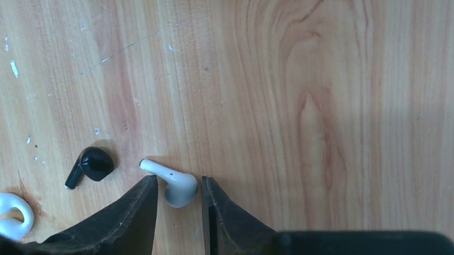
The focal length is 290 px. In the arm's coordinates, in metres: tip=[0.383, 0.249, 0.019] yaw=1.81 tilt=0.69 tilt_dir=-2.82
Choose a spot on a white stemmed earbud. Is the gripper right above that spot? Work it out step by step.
White stemmed earbud: pixel (179, 191)
Going straight down, the gripper lands at: (178, 184)
Error right in the picture ≈ 0.000 m
Error up in the picture ≈ -0.003 m
Picture right, in the arm's axes = (cos(yaw), sin(yaw)) = (cos(1.81), sin(1.81)) = (-0.237, 0.972)
Picture up, in the arm's axes = (-sin(yaw), cos(yaw)) = (-0.972, -0.237)
Move = error right · picture right + error up · picture up = 0.000 · (-0.237, 0.972) + (-0.003) · (-0.972, -0.237) = (0.003, 0.001) m
New position = tip + move = (0.383, 0.249) + (0.003, 0.001) = (0.386, 0.250) m
Length of the move = √(0.003² + 0.001²) = 0.003 m
Lined up (within 0.02 m)? 0.003 < 0.02, so yes
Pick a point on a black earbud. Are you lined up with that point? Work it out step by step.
Black earbud: pixel (95, 164)
Going straight down, the gripper lands at: (178, 184)
Error right in the picture ≈ -0.042 m
Error up in the picture ≈ 0.011 m
Picture right, in the arm's axes = (cos(yaw), sin(yaw)) = (cos(1.81), sin(1.81)) = (-0.237, 0.972)
Picture up, in the arm's axes = (-sin(yaw), cos(yaw)) = (-0.972, -0.237)
Move = error right · picture right + error up · picture up = -0.042 · (-0.237, 0.972) + 0.011 · (-0.972, -0.237) = (-0.001, -0.043) m
New position = tip + move = (0.383, 0.249) + (-0.001, -0.043) = (0.382, 0.206) m
Length of the move = √((-0.001)² + (-0.043)²) = 0.043 m
Lined up (within 0.02 m)? 0.043 ≥ 0.02, so no
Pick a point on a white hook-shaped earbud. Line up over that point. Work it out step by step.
White hook-shaped earbud: pixel (0, 202)
Going straight down, the gripper lands at: (178, 184)
Error right in the picture ≈ -0.099 m
Error up in the picture ≈ -0.012 m
Picture right, in the arm's axes = (cos(yaw), sin(yaw)) = (cos(1.81), sin(1.81)) = (-0.237, 0.972)
Picture up, in the arm's axes = (-sin(yaw), cos(yaw)) = (-0.972, -0.237)
Move = error right · picture right + error up · picture up = -0.099 · (-0.237, 0.972) + (-0.012) · (-0.972, -0.237) = (0.035, -0.093) m
New position = tip + move = (0.383, 0.249) + (0.035, -0.093) = (0.418, 0.156) m
Length of the move = √(0.035² + (-0.093)²) = 0.099 m
Lined up before the move (within 0.02 m)? 0.099 ≥ 0.02, so no
